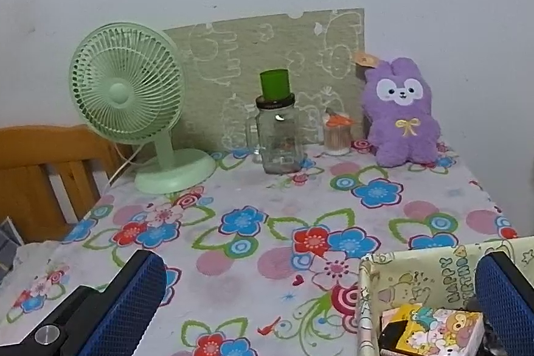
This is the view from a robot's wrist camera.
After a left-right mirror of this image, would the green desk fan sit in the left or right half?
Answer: Right
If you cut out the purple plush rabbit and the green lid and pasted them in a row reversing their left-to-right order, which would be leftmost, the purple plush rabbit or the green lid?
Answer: The purple plush rabbit
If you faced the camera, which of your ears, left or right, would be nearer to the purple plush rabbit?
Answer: Left
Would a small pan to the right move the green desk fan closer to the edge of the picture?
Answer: Yes
